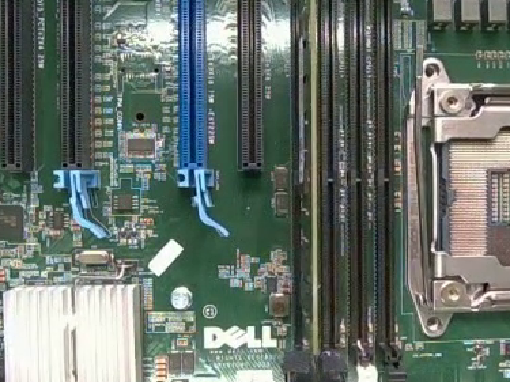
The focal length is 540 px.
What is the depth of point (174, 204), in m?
0.192
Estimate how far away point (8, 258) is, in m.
0.189
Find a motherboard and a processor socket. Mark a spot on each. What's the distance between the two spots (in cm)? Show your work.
Motherboard: pixel (290, 106), depth: about 19.5 cm
Processor socket: pixel (505, 158), depth: about 19.8 cm
Offset in the image plane: about 8.2 cm
Depth offset = 19.8 - 19.5 = 0.3 cm
Straight-line distance = sqrt(offset in the image plane^2 + depth offset^2) = sqrt(8.2^2 + 0.3^2) = 8.2 cm
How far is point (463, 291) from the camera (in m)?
0.195
